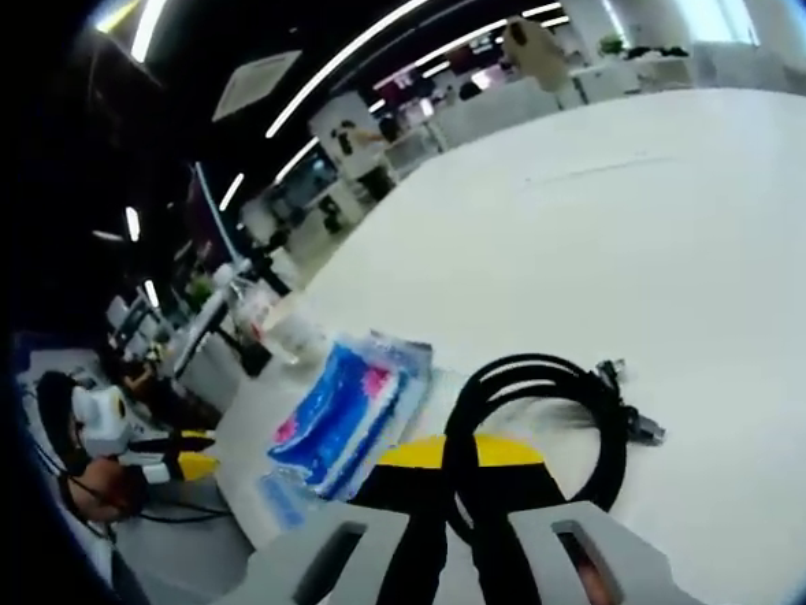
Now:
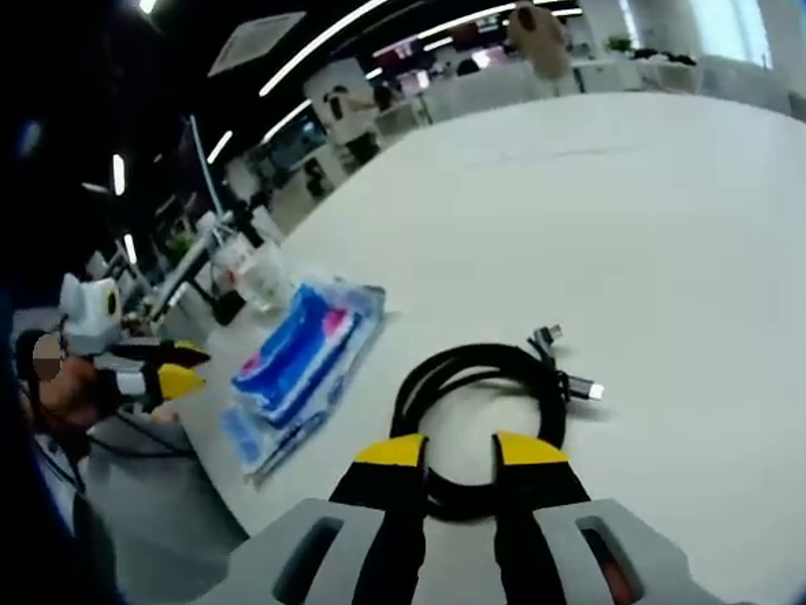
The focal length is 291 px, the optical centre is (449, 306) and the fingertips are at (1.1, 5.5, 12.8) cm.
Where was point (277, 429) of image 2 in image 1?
[325, 500]
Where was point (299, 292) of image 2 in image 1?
[333, 352]
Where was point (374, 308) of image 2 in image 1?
[421, 367]
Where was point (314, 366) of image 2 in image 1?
[359, 433]
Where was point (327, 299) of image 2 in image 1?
[366, 358]
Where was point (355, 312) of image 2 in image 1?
[399, 371]
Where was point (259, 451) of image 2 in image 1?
[306, 521]
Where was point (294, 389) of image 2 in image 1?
[340, 459]
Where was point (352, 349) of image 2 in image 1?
[401, 414]
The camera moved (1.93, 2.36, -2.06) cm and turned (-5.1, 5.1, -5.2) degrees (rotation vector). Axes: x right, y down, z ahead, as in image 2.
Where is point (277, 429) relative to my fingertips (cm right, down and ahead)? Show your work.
Same point in image 1: (325, 500)
Lens distortion: too large to triangulate
Depth by eye ≈ 20.0 cm
Right of the camera ≈ -14.7 cm
Down from the camera ≈ 10.5 cm
Offset = (right, down, depth) − fingertips = (-14.7, 10.5, 20.0) − (1.1, 5.5, 12.8) = (-15.8, 5.0, 7.2) cm
If I closed now, would that point be between the fingertips? no
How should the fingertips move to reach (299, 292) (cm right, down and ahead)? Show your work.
Same point in image 1: (333, 352)
Lens distortion: too large to triangulate
Depth by eye ≈ 25.7 cm
Right of the camera ≈ -14.7 cm
Down from the camera ≈ -1.4 cm
Offset = (right, down, depth) − fingertips = (-14.7, -1.4, 25.7) − (1.1, 5.5, 12.8) = (-15.8, -6.9, 12.9) cm
If I closed now, would that point be between the fingertips? no
